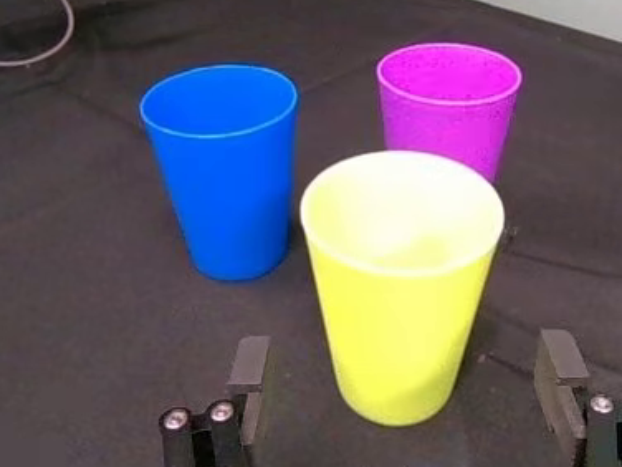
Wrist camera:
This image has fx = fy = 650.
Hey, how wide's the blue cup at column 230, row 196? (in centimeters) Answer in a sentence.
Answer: The width of the blue cup at column 230, row 196 is 5.2cm.
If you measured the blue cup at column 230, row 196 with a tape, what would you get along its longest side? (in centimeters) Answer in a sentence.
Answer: In the real world, the longest dimension of the blue cup at column 230, row 196 is about 9.5cm.
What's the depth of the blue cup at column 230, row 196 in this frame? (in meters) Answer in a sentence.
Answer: The distance between the lens and the blue cup at column 230, row 196 is 0.259m.
